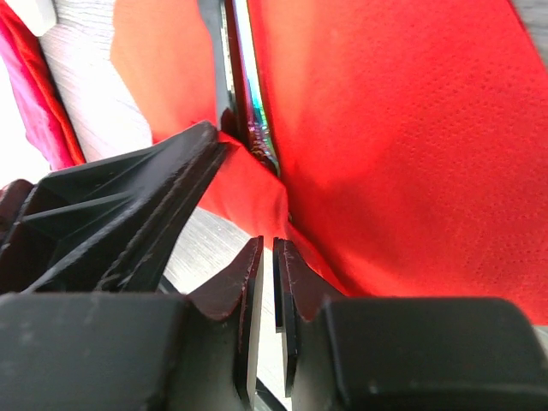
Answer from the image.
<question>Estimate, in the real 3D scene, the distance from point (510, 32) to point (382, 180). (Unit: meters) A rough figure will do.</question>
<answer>Somewhere around 0.05 meters.</answer>
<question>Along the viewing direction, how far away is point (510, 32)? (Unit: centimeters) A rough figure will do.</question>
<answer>Around 7 centimeters.</answer>
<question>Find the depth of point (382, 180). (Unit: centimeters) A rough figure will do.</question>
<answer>11 centimeters.</answer>
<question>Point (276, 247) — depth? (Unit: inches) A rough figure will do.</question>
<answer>Depth: 5 inches.</answer>
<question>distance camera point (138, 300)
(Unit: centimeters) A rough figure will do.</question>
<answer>Estimated at 3 centimeters.</answer>
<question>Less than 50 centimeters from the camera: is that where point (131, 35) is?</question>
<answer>yes</answer>
